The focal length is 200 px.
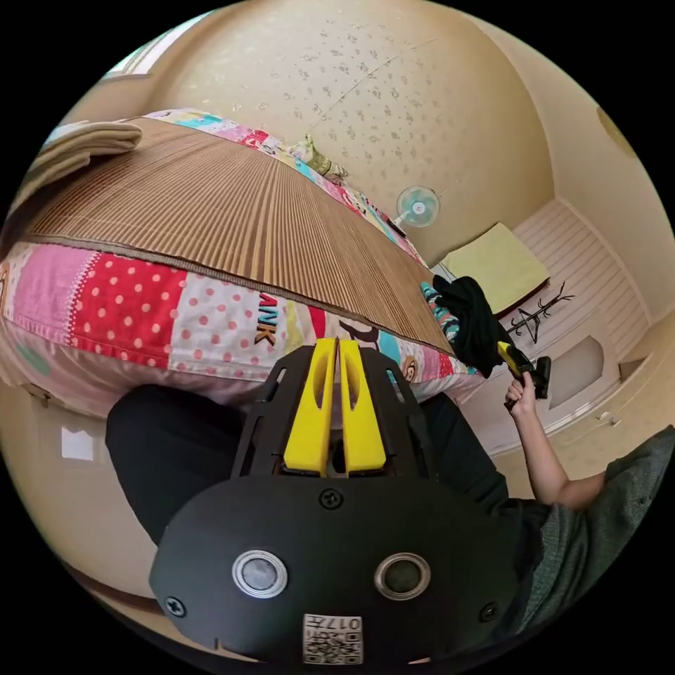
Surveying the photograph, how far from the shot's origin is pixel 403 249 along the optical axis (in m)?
1.290

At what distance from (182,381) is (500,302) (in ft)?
9.092

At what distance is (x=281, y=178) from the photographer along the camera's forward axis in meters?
0.545

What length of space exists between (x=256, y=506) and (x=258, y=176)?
0.710 m

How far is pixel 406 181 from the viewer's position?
4.974ft

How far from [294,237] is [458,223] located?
2.618m

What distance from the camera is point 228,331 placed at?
0.194 meters

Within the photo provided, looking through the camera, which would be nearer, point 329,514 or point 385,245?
point 329,514

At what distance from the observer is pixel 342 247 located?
50.7 cm

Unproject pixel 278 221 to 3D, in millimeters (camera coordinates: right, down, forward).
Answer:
(-127, -257, 359)

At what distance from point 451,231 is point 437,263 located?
0.523m

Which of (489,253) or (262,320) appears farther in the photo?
(489,253)

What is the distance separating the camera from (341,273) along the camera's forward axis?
403 mm

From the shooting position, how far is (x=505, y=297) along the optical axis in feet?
6.097

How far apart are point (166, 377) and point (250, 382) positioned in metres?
0.097

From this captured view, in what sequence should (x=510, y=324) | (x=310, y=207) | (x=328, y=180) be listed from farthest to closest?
(x=510, y=324)
(x=328, y=180)
(x=310, y=207)

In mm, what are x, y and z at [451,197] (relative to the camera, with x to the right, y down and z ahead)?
(1261, -1660, 1667)

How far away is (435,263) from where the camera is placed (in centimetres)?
251.9

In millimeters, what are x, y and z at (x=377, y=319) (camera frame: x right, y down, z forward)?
(77, -50, 400)

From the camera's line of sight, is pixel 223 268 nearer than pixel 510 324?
Yes

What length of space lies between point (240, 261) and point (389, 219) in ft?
6.512

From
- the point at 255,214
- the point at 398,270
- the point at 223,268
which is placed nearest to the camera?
the point at 223,268

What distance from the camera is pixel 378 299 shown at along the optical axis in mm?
477
